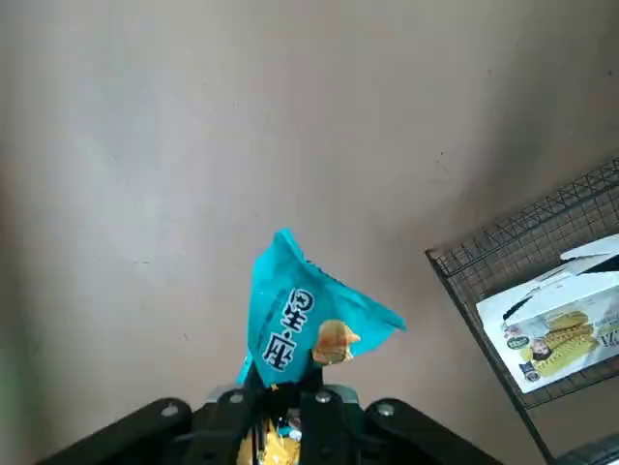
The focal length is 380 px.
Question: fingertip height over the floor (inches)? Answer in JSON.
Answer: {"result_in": 9.9}

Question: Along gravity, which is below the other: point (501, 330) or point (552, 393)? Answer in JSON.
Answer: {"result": "point (552, 393)"}

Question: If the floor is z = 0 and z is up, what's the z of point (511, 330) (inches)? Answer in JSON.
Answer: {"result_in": 2.2}

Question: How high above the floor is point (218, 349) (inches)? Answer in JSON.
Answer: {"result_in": 0.0}

